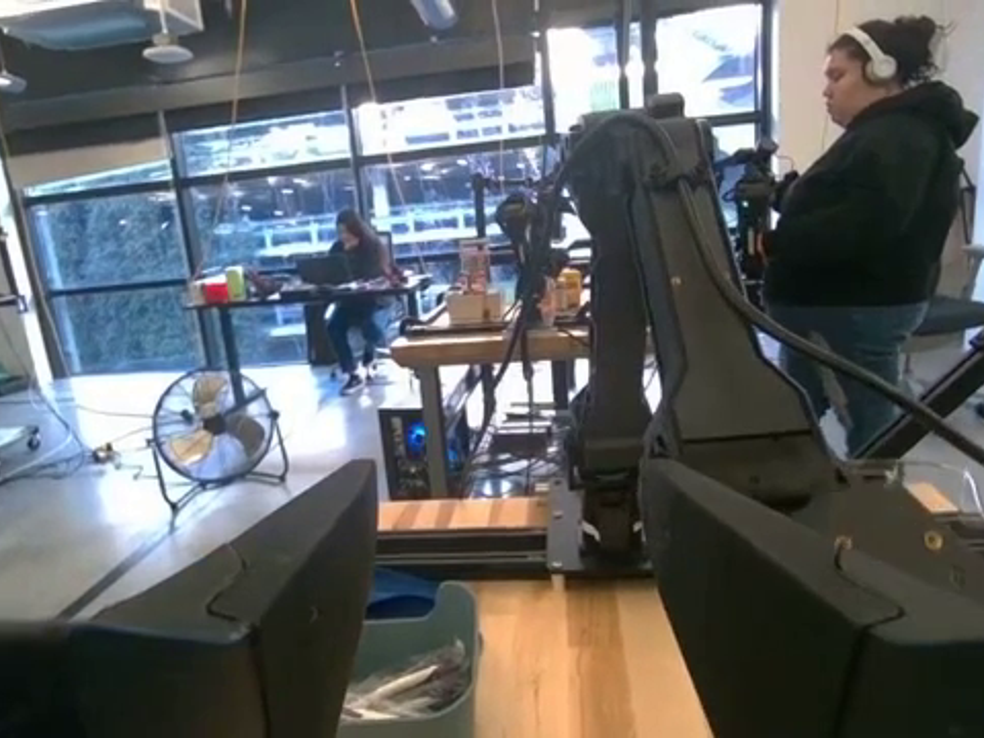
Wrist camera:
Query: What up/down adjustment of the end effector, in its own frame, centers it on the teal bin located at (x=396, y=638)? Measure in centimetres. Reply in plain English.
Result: The gripper's vertical error to the teal bin located at (x=396, y=638), expressed in its own frame, is 28.9 centimetres down.
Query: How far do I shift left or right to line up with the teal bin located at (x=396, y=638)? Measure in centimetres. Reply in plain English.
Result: Measured sideways from the fingers, the position of the teal bin located at (x=396, y=638) is 5.8 centimetres left.
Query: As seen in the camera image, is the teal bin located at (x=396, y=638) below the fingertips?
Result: Yes.
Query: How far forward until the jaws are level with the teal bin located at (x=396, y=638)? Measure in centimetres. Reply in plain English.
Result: In the gripper's forward direction, the gap from the tips to the teal bin located at (x=396, y=638) measures 29.1 centimetres.
